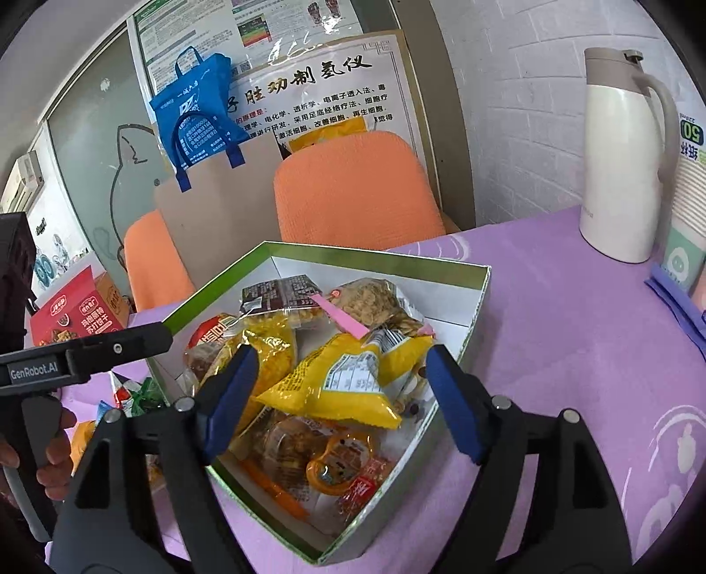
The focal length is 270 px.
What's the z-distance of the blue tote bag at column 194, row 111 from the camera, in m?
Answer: Approximately 0.620 metres
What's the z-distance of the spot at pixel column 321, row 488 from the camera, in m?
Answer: Approximately 0.130 metres
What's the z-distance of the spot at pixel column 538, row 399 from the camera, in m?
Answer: Approximately 0.141 metres
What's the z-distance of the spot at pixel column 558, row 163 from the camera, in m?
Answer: Approximately 0.373 metres
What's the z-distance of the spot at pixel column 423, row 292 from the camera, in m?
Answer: Approximately 0.229 metres
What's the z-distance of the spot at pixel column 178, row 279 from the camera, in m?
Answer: Approximately 0.792 metres
